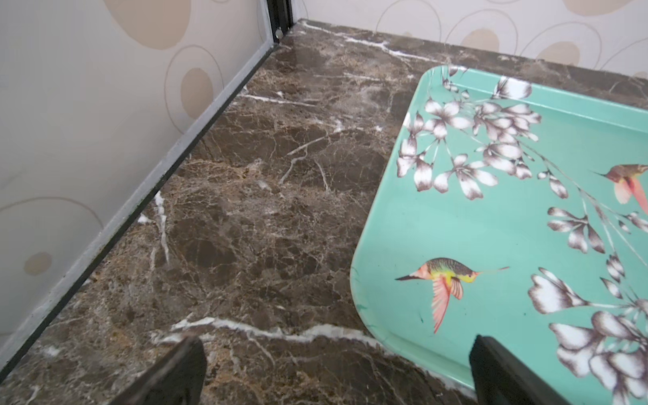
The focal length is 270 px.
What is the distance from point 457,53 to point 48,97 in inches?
17.28

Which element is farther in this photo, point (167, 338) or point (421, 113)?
point (421, 113)

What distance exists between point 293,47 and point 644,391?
1.468ft

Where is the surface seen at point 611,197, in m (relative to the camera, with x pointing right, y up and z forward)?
(0.252, 0.004, 0.220)

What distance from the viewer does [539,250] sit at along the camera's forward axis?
19.7cm

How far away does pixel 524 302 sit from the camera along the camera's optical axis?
0.177 m

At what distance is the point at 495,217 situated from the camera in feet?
0.703

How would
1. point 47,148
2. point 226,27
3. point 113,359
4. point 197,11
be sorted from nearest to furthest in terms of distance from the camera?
point 113,359
point 47,148
point 197,11
point 226,27

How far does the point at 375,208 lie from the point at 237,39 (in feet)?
1.098

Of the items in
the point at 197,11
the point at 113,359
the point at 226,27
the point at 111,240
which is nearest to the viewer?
the point at 113,359

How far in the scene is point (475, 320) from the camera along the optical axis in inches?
6.80

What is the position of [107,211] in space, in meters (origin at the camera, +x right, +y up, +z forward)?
(-0.209, -0.008, 0.274)

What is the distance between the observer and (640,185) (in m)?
0.226

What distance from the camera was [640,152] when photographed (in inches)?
9.78

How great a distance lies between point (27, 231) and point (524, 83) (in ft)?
1.574

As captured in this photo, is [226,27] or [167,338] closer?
[167,338]

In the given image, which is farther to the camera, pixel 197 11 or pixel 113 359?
pixel 197 11

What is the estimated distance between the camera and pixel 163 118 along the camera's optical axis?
0.308m

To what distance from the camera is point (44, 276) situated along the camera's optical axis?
237 millimetres

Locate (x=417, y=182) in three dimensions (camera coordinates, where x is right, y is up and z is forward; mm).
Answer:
(84, 17, 237)

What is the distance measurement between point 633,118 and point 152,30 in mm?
500

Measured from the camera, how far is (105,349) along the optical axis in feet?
0.587

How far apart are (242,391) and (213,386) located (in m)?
0.018
